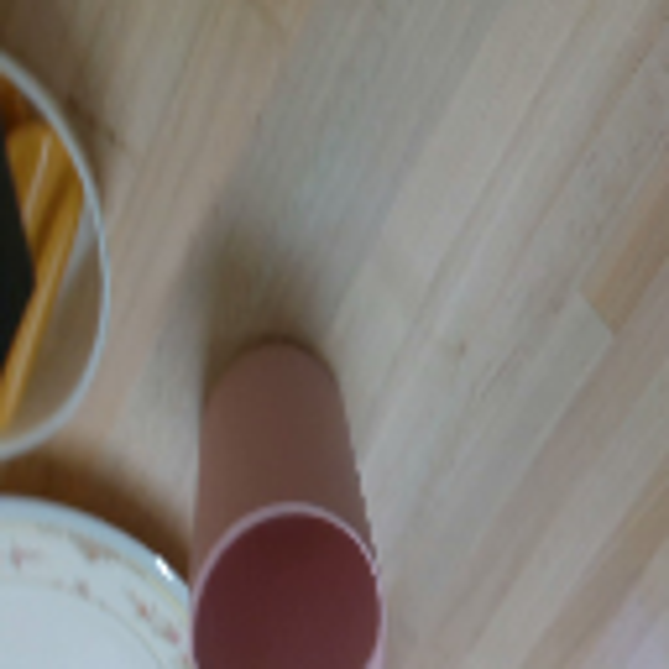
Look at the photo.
Query: Is the spot at (x=551, y=473) more remote from the camera than the spot at (x=211, y=452)?
Result: Yes.
Query: Is the spot at (x=206, y=133) more remote from the camera than the spot at (x=582, y=540)?
Result: No.
Query: Is the spot at (x=269, y=169) more remote from the camera than the spot at (x=577, y=452)?
Result: No.
Query: How far is the spot at (x=269, y=169) located from the spot at (x=206, y=133) (centimetres)?
Result: Straight-line distance, the spot at (x=269, y=169) to the spot at (x=206, y=133): 2.7cm.
Query: What's the z-distance of the spot at (x=316, y=358) from the camera (centimetres)?
Result: Looking through the camera, the spot at (x=316, y=358) is about 29.3cm away.
Query: The spot at (x=551, y=473) from the spot at (x=577, y=452), distance (centimetres)?
Result: The spot at (x=551, y=473) and the spot at (x=577, y=452) are 1.5cm apart.
